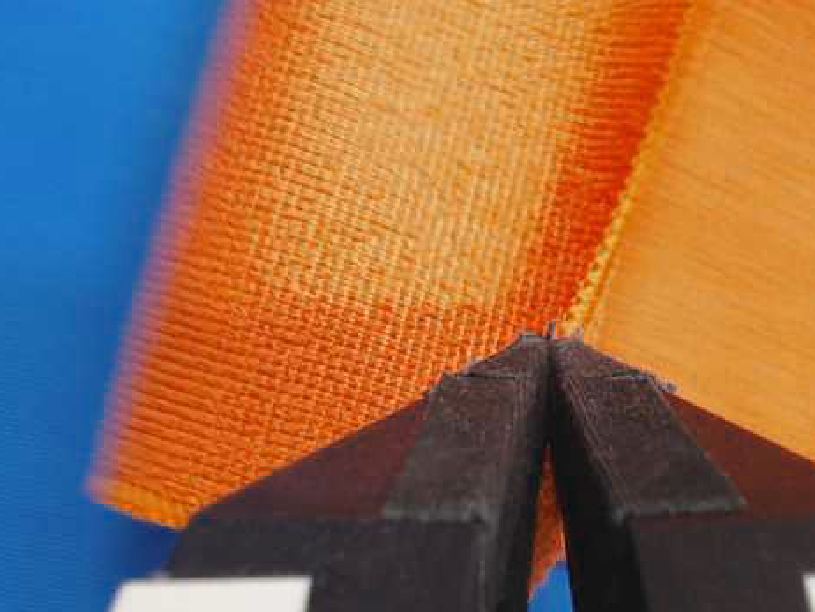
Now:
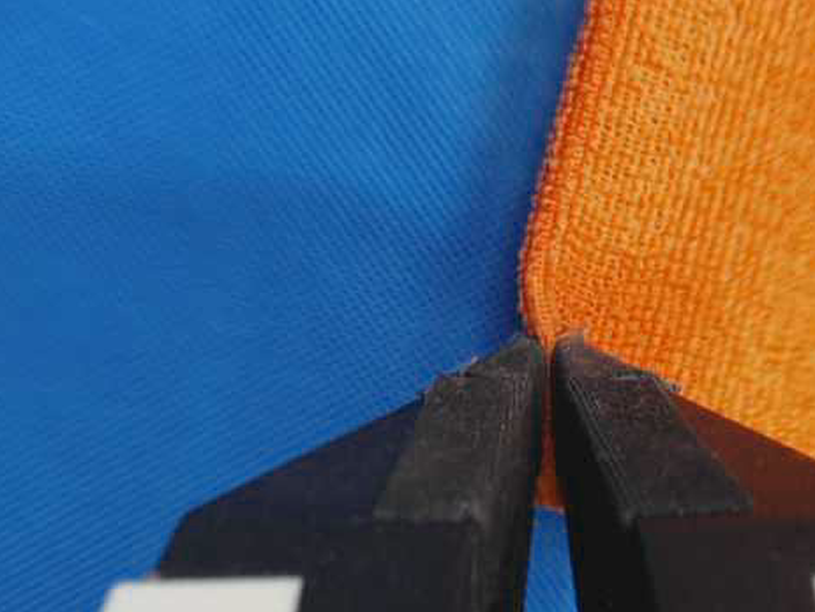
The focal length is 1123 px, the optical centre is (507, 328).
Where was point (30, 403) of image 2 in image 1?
[9, 569]
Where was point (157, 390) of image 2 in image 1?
[122, 550]
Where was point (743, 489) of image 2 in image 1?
on the gripper
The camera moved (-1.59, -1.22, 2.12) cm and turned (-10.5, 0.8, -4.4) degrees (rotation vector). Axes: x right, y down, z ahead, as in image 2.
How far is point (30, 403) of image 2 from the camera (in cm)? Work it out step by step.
Same point in image 1: (9, 569)
Lens distortion: small
With the camera's turn undone = (9, 569) rotated by (10.5, -0.8, 4.4) degrees = (-9, 322)
Parallax in y = 322 - 403 = -81 px
Pixels from centre = 322 - 328 = -6 px
Depth = (focal length · move down - pixels from centre · move ahead) / parallax = (1123 · (-1.22) - (-6) · 2.12) / (-81) = (-1370.06 - (-12.72)) / (-81) = -1357.34 / (-81) = 16.8 cm
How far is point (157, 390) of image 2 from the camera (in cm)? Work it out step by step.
Same point in image 1: (122, 550)
Lens distortion: small
With the camera's turn undone = (122, 550) rotated by (10.5, -0.8, 4.4) degrees = (103, 312)
Parallax in y = 312 - 390 = -78 px
Pixels from centre = 312 - 328 = -16 px
Depth = (focal length · move down - pixels from centre · move ahead) / parallax = (1123 · (-1.22) - (-16) · 2.12) / (-78) = (-1370.06 - (-33.92)) / (-78) = -1336.14 / (-78) = 17.1 cm
